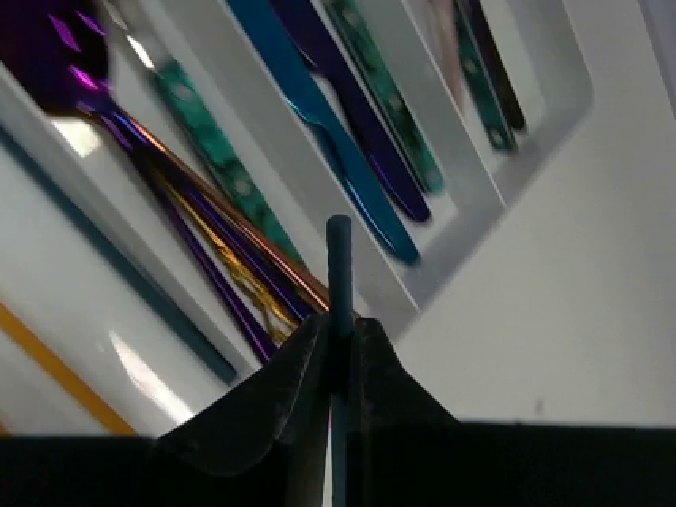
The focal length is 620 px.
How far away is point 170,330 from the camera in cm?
26.3

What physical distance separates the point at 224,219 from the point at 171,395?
0.08 m

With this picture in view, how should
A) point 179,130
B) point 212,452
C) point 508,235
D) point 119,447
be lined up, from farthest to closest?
point 508,235
point 179,130
point 212,452
point 119,447

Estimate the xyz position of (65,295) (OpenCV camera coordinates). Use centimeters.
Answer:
(-10.3, 1.6, 23.8)

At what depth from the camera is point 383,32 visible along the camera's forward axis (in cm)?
29.4

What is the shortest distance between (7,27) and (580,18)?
0.35 meters

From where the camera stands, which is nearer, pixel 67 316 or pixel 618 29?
pixel 67 316

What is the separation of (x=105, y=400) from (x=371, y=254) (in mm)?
130

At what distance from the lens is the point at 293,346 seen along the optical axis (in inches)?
4.71

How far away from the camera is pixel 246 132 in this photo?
10.70 inches

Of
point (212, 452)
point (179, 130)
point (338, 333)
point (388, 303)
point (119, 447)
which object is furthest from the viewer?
point (388, 303)

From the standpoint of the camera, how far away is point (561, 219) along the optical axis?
1.350 ft

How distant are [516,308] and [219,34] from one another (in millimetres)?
249

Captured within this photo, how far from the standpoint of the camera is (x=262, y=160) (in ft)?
0.91

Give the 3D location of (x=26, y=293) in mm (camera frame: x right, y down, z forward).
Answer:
(-114, 15, 230)

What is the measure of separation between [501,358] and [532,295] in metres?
0.05

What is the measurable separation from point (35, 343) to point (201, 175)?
0.09m

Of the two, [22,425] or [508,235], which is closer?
[22,425]

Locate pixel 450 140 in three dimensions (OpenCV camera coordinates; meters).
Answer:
(0.058, -0.058, 0.318)

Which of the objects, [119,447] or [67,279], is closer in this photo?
[119,447]

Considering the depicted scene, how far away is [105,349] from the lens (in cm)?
24.8

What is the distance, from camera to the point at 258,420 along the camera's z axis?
85mm

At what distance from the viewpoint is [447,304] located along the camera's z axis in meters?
0.36
